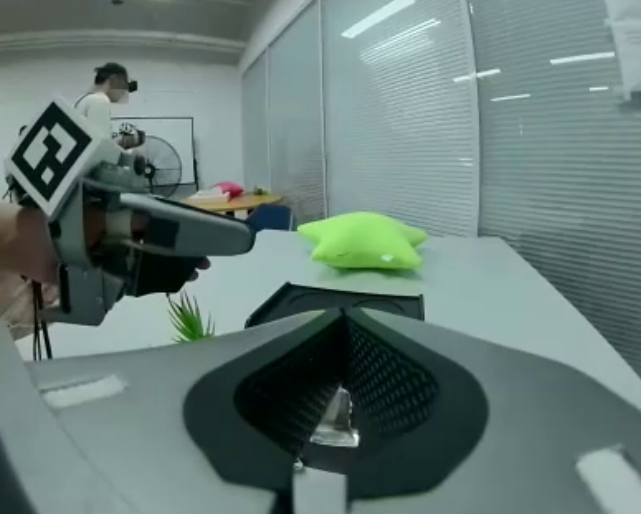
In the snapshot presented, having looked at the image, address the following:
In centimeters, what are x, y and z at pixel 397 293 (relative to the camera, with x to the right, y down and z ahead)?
(16.7, 8.4, 54.6)

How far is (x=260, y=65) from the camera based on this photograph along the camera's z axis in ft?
7.362

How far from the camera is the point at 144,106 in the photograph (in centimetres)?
253.7

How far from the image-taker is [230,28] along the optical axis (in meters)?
2.410

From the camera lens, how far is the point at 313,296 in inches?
17.15

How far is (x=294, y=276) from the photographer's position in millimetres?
665

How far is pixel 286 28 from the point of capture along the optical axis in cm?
164.4

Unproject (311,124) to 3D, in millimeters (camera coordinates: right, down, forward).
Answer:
(-84, -950, 1649)

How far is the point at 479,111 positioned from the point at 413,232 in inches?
21.61

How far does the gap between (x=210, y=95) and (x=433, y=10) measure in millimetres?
3171

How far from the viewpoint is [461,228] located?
0.924 metres

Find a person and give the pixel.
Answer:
[103,106]

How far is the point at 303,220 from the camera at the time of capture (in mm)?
2057

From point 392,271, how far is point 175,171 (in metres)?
3.175

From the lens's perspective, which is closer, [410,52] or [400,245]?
[400,245]

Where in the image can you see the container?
(339, 303)

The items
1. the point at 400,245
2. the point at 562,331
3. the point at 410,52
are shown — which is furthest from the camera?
the point at 410,52

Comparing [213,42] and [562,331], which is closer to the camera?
[562,331]

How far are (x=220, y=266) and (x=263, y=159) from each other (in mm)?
2152
